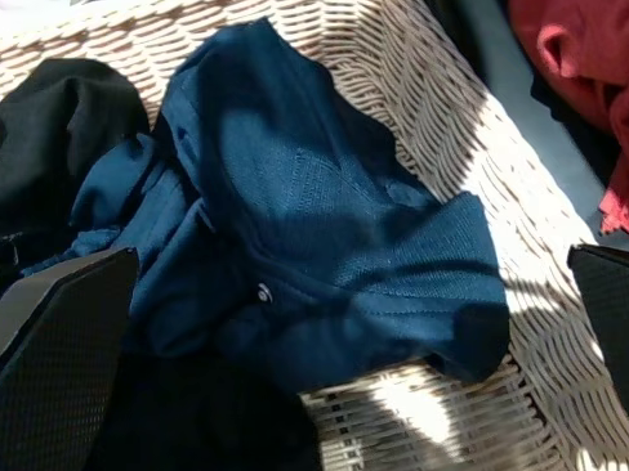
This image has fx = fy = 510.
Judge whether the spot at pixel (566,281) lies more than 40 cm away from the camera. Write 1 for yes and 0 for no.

0

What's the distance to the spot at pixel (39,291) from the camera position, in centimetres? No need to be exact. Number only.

8

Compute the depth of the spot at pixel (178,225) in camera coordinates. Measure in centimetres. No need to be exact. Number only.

21

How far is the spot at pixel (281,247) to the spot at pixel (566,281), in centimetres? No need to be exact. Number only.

11

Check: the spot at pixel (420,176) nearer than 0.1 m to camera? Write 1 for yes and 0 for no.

0

